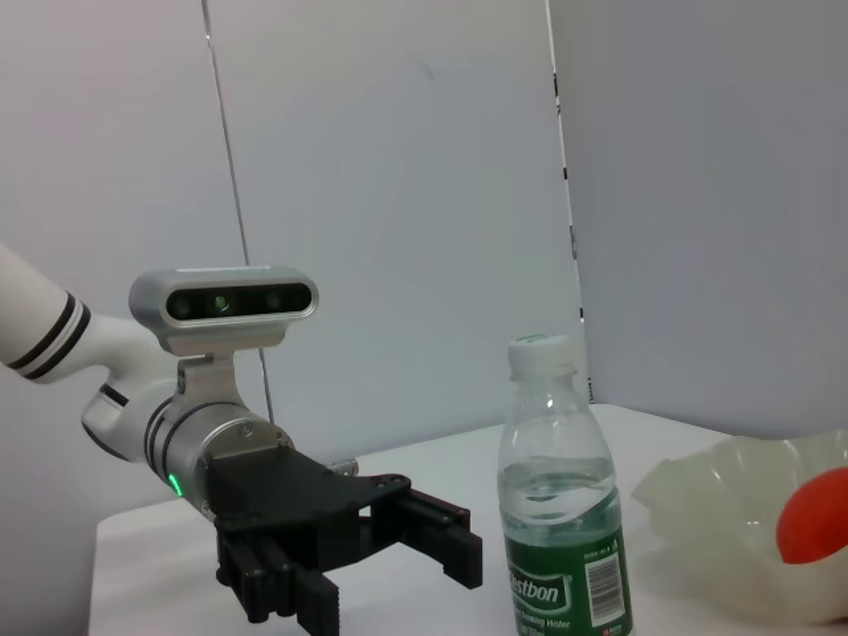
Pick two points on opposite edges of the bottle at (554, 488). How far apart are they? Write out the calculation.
Physical size ≈ 5.7 cm
Opposite edges: (499, 495), (615, 482)
Apparent size = √((615 − 499)² + (495 − 482)²) = 117 px
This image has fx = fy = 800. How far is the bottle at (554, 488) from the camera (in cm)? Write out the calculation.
Depth = focal length × physical size ÷ apparent size = 800 × 5.7 ÷ 117 = 39.0 cm
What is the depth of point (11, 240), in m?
0.768
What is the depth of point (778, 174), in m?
0.733
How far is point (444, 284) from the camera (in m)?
0.952
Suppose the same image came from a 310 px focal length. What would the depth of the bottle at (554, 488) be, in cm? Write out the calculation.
Depth = focal length × physical size ÷ apparent size = 310 × 5.7 ÷ 117 = 15.1 cm
